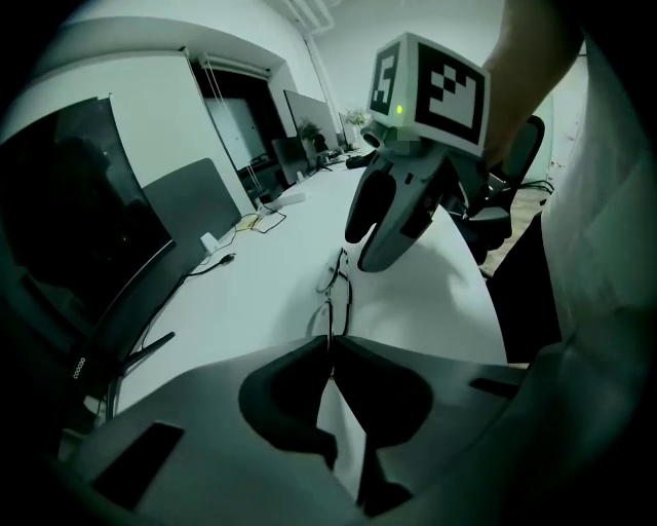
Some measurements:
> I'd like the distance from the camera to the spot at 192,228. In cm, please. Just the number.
34.6
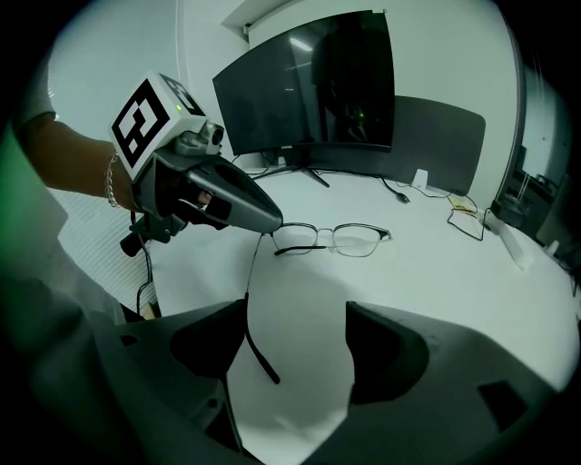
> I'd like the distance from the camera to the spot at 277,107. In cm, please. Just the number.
34.0
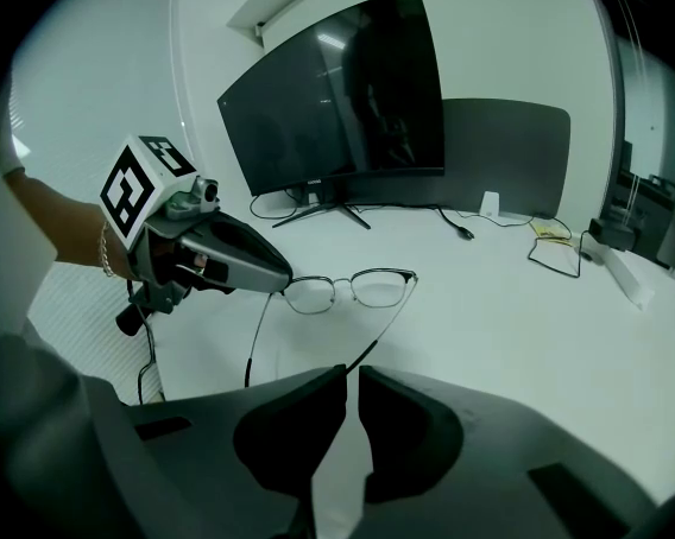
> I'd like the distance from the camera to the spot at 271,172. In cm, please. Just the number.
51.3
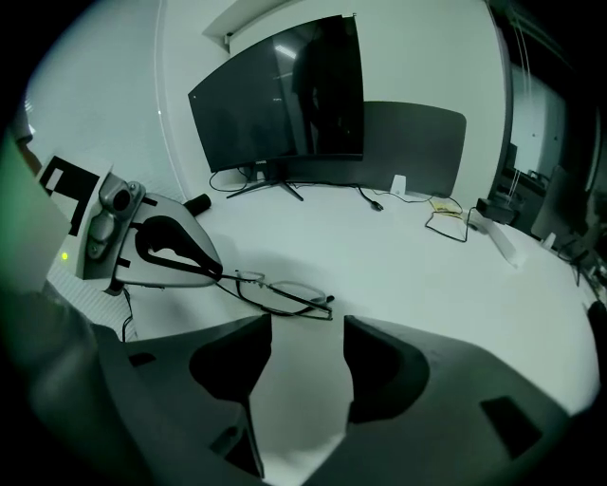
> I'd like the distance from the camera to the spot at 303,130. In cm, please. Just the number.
31.8
